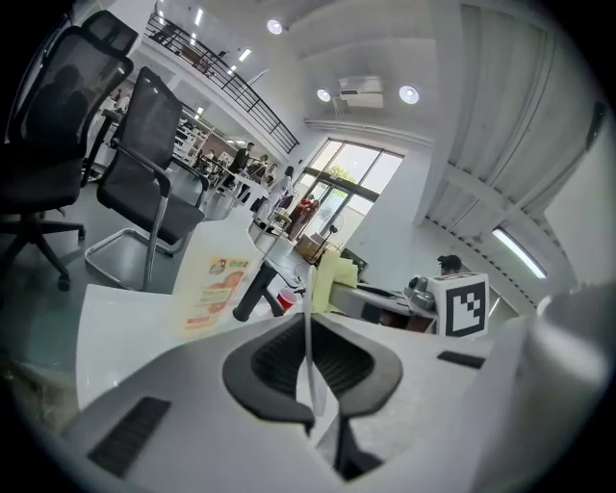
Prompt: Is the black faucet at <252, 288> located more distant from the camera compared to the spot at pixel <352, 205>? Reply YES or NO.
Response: NO

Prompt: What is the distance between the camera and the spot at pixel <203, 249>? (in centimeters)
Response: Approximately 17 centimetres.

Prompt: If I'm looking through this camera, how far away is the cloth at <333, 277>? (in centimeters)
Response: 19 centimetres from the camera.

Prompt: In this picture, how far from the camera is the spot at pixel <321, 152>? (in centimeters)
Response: Maybe 554 centimetres.

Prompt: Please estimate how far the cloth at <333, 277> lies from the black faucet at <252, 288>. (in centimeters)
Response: Roughly 23 centimetres in a straight line.

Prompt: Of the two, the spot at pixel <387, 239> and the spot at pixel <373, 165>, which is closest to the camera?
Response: That would be the spot at pixel <387, 239>.

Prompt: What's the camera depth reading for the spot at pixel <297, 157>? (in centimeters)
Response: About 560 centimetres.

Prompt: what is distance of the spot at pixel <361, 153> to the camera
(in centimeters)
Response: 468 centimetres from the camera.

